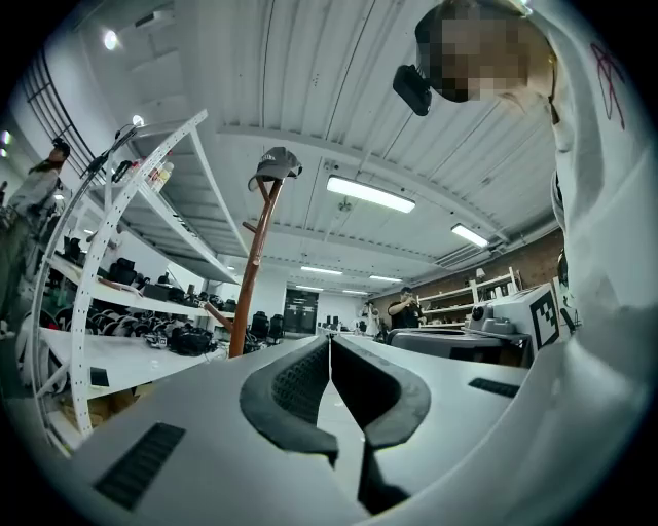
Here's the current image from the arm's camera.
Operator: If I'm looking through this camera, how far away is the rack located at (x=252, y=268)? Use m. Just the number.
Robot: 0.33
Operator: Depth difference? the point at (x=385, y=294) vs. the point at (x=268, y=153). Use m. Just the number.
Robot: 4.95
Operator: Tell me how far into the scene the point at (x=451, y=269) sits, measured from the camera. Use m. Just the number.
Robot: 4.15
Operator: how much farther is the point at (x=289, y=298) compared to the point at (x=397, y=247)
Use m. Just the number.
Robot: 1.32
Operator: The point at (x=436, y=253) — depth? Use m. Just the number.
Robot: 3.79
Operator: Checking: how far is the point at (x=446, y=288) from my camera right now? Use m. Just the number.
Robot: 4.16
